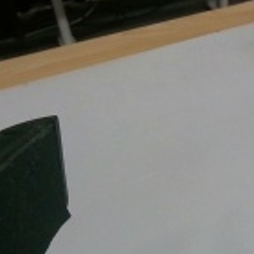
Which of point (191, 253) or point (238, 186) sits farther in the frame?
point (238, 186)

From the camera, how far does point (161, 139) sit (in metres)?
0.296

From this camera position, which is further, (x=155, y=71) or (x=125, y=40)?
(x=125, y=40)

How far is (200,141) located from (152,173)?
0.148 ft

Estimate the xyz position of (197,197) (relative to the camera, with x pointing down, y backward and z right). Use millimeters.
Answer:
(45, -247, 45)

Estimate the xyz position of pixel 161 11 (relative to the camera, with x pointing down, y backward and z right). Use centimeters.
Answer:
(-57.7, -196.1, 17.3)

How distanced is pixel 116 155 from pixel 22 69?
0.197 meters

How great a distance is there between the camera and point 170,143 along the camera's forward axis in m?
0.292

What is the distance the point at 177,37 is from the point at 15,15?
129.8 cm

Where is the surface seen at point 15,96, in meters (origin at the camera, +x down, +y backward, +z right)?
(-0.027, -0.378, -0.095)

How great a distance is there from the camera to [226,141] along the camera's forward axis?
28.2cm

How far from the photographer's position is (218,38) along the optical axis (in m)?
0.403

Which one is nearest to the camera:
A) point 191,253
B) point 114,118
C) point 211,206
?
point 191,253

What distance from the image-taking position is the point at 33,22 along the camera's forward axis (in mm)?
1955

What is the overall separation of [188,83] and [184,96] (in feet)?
0.062

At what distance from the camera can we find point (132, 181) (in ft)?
0.885

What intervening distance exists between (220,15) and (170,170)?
0.295 m

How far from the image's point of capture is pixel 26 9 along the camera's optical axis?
1.897 m

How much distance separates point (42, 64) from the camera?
44.6cm

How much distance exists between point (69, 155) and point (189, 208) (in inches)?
4.08

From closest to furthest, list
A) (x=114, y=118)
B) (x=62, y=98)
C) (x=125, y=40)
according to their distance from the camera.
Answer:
(x=114, y=118) → (x=62, y=98) → (x=125, y=40)

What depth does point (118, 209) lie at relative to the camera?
0.253 m

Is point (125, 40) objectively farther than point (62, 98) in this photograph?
Yes
